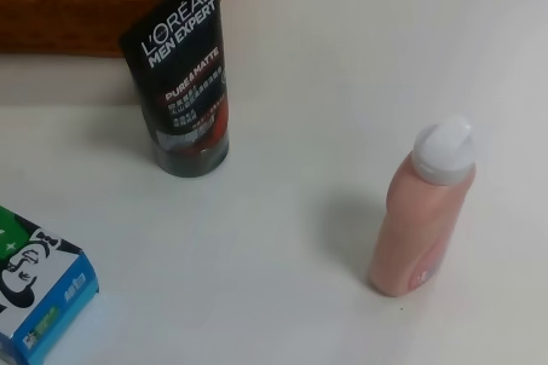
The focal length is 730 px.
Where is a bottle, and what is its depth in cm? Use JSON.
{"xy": [432, 181], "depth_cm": 33.1}
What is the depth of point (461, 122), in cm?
33.0
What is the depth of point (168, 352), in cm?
38.4
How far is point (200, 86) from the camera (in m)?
0.401
